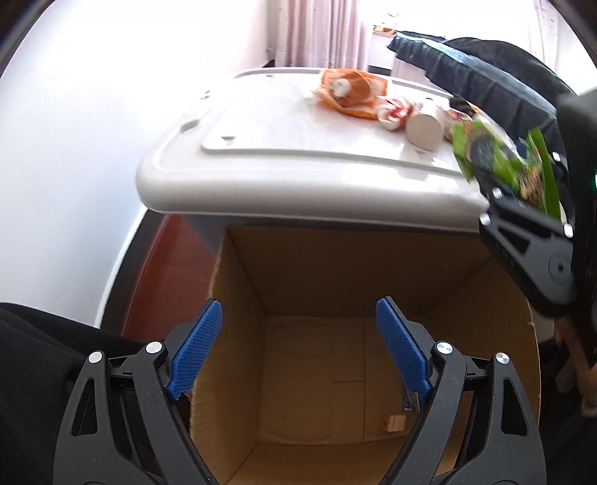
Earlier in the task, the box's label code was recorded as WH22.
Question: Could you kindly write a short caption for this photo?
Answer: A robot gripper reaches over an open cardboard box beside a cluttered pale surface.

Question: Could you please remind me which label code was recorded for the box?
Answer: WH22

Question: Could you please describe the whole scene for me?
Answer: A gripper with blue pads is held above an open cardboard box, with a pale plastic lid or tabletop just beyond it. Several items, including some in orange and red-and-white packaging, rest on the pale surface, and another dark gripper at the right is by a green package. A pale wall is on the left and curtains hang in the bright background.

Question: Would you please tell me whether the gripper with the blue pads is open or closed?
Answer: It is open.

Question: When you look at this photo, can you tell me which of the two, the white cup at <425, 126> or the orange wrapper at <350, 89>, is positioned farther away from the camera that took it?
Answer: The orange wrapper.

